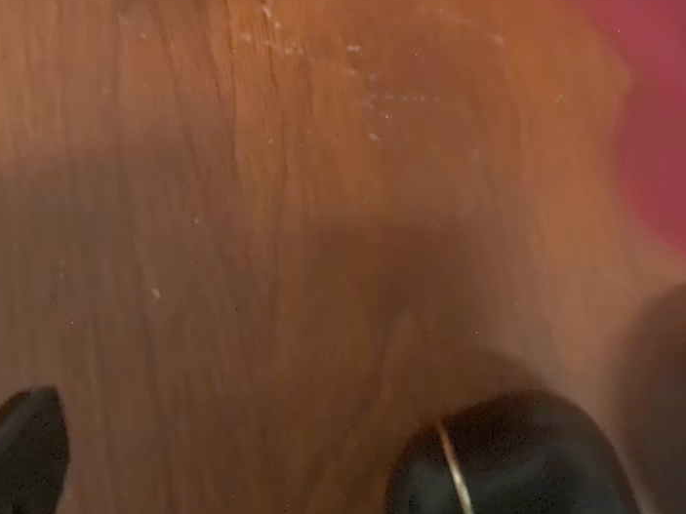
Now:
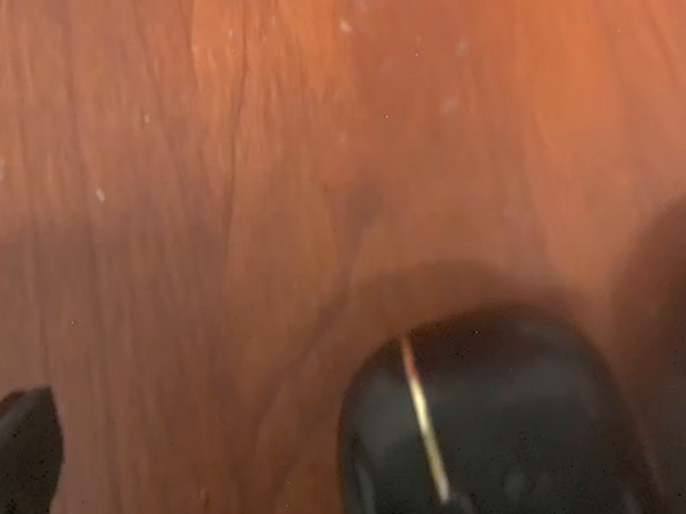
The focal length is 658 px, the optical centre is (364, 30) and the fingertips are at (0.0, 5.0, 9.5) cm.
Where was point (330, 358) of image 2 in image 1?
[369, 442]
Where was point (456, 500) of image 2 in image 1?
out of view
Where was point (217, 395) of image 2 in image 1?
[269, 478]
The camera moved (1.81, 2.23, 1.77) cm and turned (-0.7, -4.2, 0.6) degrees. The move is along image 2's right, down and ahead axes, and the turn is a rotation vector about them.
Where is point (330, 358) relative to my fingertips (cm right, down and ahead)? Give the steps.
Match in image 1: (369, 442)
Lens distortion: small
With the camera's turn undone = (369, 442) rotated by (0.7, 4.2, -0.6) degrees = (421, 432)
Parallax in x = 421 - 330 = 91 px
Pixels from centre = 421 - 364 = 57 px
Depth = (focal length * move right - pixels from centre * move ahead) / parallax = (658 * 1.81 - 57 * 1.77) / 91 = (1190.98 - 100.89) / 91 = 1090.09 / 91 = 12.0 cm
Right of the camera: about -0.6 cm
Down from the camera: about 5.6 cm
From the fingertips = (right, down, depth) - fingertips = (-0.6, 5.6, 12.0) - (0.0, 5.0, 9.5) = (-0.6, 0.6, 2.5) cm
If I closed now, would that point be between the fingertips? no
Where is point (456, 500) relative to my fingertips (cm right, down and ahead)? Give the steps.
Match in image 1: out of view, so can't triangulate
Depth by eye: about 9.4 cm
Right of the camera: about 1.3 cm
Down from the camera: about 6.3 cm
From the fingertips = (right, down, depth) - fingertips = (1.3, 6.3, 9.4) - (0.0, 5.0, 9.5) = (1.3, 1.3, -0.1) cm
If I closed now, would that point be between the fingertips? maybe
